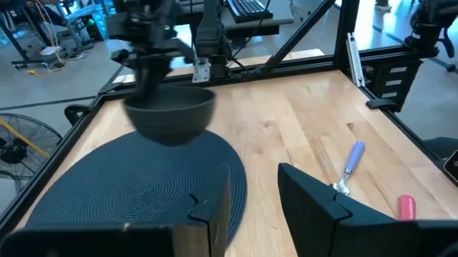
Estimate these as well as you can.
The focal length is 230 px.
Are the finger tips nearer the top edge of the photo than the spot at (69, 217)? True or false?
True.
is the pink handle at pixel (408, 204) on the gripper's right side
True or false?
True.
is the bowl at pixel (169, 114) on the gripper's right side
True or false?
False.
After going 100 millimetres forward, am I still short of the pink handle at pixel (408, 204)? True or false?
True.
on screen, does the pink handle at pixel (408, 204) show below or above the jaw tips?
Below.
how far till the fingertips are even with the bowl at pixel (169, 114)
20.1 centimetres.
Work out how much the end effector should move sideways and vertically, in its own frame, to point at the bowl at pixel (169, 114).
9.3 centimetres to the left; 2.9 centimetres down.
